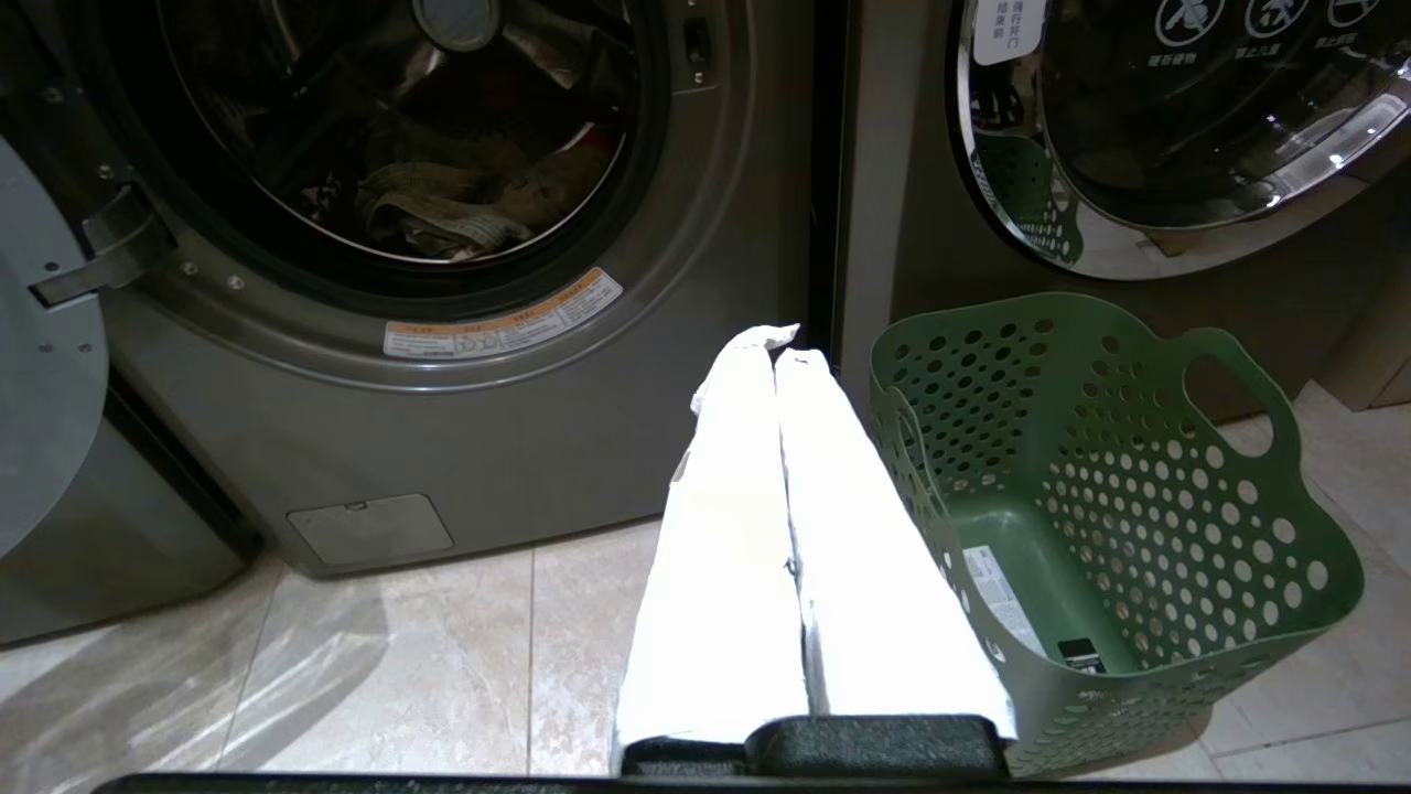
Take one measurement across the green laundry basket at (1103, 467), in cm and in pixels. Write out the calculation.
Real size ≈ 39.8 cm
Opposite edges: (1032, 295), (1202, 707)
Apparent size = √((1202 - 1032)² + (707 - 295)²) = 446 px
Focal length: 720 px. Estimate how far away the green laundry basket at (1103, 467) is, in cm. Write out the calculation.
Depth = focal length · real size / apparent size = 720 · 39.8 / 446 = 64.3 cm
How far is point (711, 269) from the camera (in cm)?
70.2
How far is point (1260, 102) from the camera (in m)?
0.641
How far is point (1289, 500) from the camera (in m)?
0.550
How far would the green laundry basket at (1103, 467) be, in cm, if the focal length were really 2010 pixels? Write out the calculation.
Depth = focal length · real size / apparent size = 2010 · 39.8 / 446 = 179.4 cm
